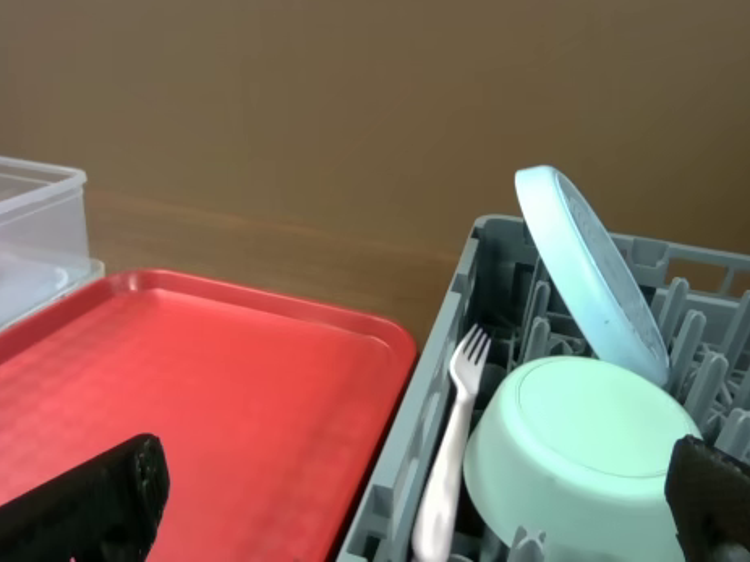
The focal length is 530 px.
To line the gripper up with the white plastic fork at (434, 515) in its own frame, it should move 0.8 centimeters to the right and 13.7 centimeters down.
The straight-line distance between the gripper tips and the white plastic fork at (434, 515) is 17.2 centimeters.
